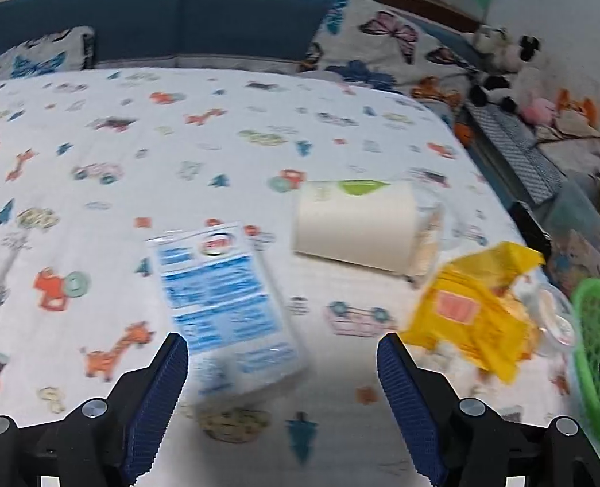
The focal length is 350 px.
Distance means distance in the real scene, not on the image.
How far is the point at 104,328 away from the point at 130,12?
46.65 inches

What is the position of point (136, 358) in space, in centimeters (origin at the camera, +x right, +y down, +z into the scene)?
(-9.9, 7.0, 19.1)

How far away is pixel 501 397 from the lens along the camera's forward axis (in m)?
0.222

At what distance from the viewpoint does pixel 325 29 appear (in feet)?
3.282

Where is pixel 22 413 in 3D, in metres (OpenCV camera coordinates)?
(-0.164, 0.102, 0.144)

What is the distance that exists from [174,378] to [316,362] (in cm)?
13.5

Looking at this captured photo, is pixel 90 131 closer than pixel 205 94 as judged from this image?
Yes

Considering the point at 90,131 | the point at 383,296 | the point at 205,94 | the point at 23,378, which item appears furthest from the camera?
the point at 205,94

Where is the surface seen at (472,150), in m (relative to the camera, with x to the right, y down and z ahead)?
(0.639, -0.342, 1.166)

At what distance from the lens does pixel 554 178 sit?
0.835 meters

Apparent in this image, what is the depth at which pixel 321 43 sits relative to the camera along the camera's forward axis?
102.0cm

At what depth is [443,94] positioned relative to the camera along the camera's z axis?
109.1cm

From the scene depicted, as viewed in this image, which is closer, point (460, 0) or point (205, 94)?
point (205, 94)

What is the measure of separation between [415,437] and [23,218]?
0.317 metres

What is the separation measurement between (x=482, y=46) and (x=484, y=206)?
1124 millimetres

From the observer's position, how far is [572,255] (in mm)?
706

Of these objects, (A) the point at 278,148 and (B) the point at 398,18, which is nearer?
(A) the point at 278,148

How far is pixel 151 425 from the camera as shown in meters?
0.073

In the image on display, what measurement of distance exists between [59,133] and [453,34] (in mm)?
1385

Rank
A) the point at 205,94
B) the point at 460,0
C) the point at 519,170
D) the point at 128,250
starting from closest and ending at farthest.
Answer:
the point at 128,250 < the point at 205,94 < the point at 519,170 < the point at 460,0

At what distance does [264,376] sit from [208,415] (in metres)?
0.050

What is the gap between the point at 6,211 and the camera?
0.234m

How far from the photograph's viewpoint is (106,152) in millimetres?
305
